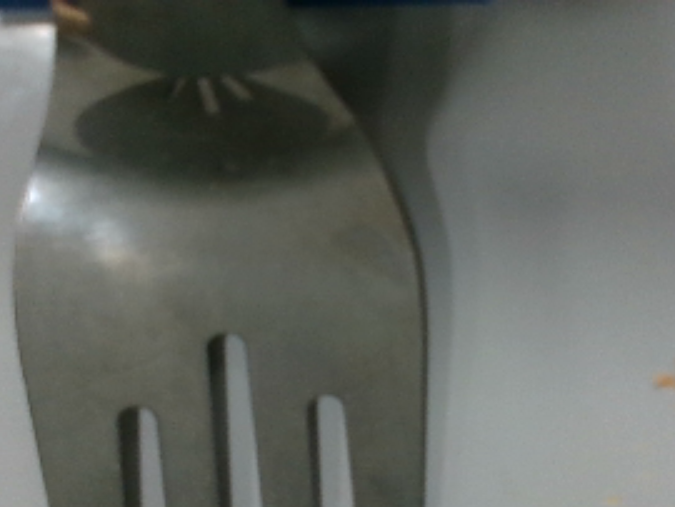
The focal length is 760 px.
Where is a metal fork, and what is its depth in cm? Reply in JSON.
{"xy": [211, 201], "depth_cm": 7.3}
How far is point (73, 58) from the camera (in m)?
0.068
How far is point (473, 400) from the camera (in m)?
0.093
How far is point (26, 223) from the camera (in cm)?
7.5
